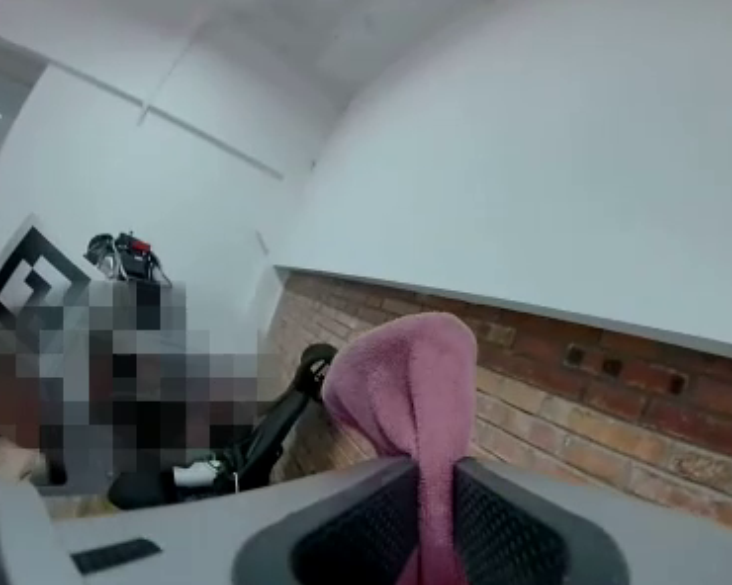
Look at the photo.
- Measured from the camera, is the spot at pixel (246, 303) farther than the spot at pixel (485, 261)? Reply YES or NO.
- YES
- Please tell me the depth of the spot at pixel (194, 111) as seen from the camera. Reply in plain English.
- About 2.13 metres.
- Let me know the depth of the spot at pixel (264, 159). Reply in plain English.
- Roughly 2.44 metres.
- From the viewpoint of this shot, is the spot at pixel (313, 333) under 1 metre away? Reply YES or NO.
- NO
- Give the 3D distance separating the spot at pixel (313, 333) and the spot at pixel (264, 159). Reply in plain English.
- That's roughly 1.67 metres.
